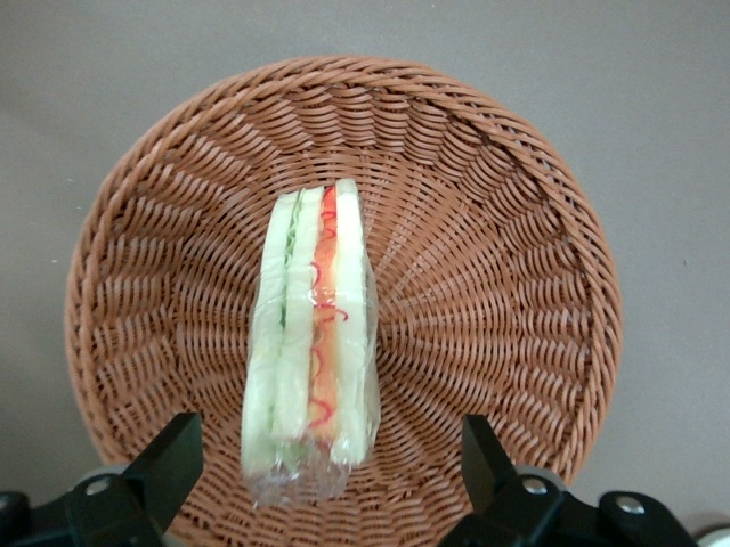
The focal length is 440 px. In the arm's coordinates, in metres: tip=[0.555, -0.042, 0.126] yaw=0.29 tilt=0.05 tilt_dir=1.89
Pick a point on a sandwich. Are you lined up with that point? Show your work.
Sandwich: at (314, 342)
Where the gripper would land: (335, 418)
Offset right in the picture ≈ -0.009 m
Offset up in the picture ≈ 0.026 m
Picture right, in the arm's axes = (cos(yaw), sin(yaw)) = (cos(0.29), sin(0.29)) = (0.958, 0.286)
Picture up, in the arm's axes = (-sin(yaw), cos(yaw)) = (-0.286, 0.958)
Move = offset right × picture right + offset up × picture up = -0.009 × (0.958, 0.286) + 0.026 × (-0.286, 0.958) = (-0.016, 0.022) m
New position = tip + move = (0.555, -0.042) + (-0.016, 0.022) = (0.539, -0.020) m
Distance to move = √((-0.016)² + 0.022²) = 0.027 m
Lined up (within 0.02 m)? 0.027 ≥ 0.02, so no
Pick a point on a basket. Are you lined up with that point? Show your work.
Basket: at (502, 295)
Where the gripper would land: (335, 418)
Offset right in the picture ≈ 0.095 m
Offset up in the picture ≈ 0.029 m
Picture right, in the arm's axes = (cos(yaw), sin(yaw)) = (cos(0.29), sin(0.29)) = (0.958, 0.286)
Picture up, in the arm's axes = (-sin(yaw), cos(yaw)) = (-0.286, 0.958)
Move = offset right × picture right + offset up × picture up = 0.095 × (0.958, 0.286) + 0.029 × (-0.286, 0.958) = (0.083, 0.055) m
New position = tip + move = (0.555, -0.042) + (0.083, 0.055) = (0.638, 0.013) m
Distance to move = √(0.083² + 0.055²) = 0.100 m
Lined up (within 0.02 m)? 0.100 ≥ 0.02, so no
